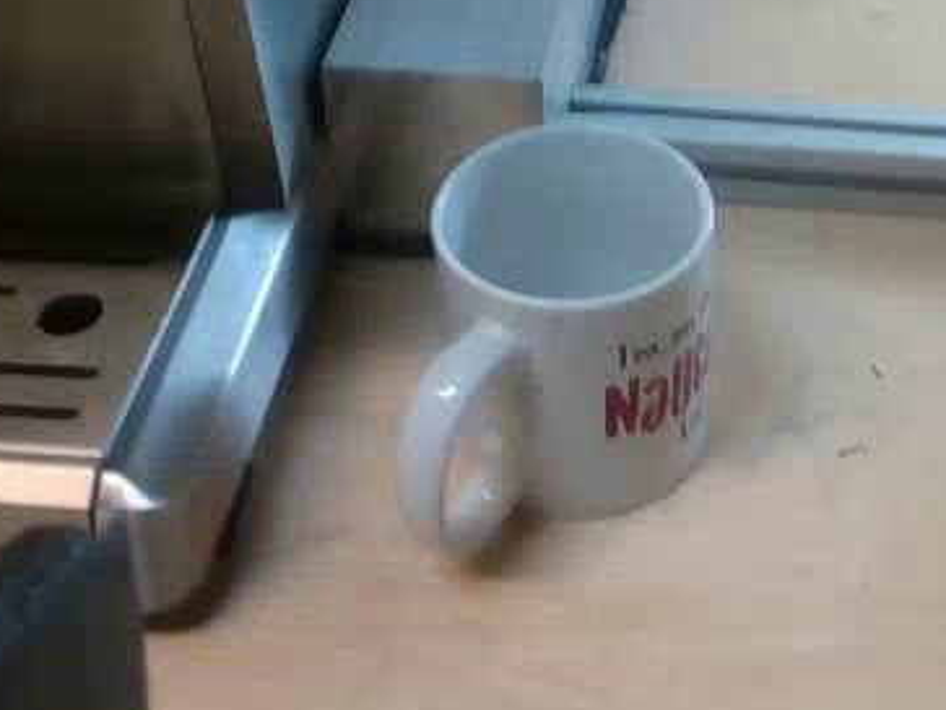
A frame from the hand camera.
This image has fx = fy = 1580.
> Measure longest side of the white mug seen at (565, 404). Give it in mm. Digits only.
118
